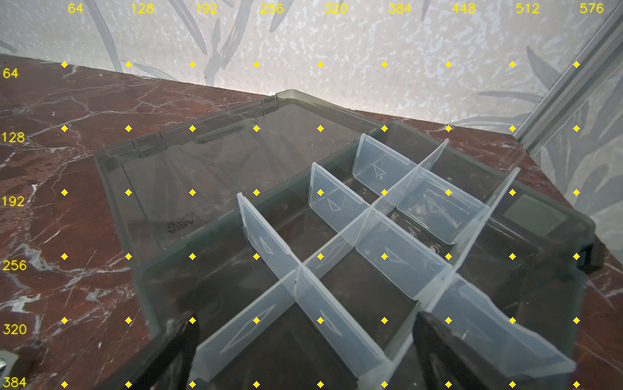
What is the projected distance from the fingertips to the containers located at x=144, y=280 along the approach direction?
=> 4 cm.
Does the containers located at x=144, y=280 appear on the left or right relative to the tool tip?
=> Left.
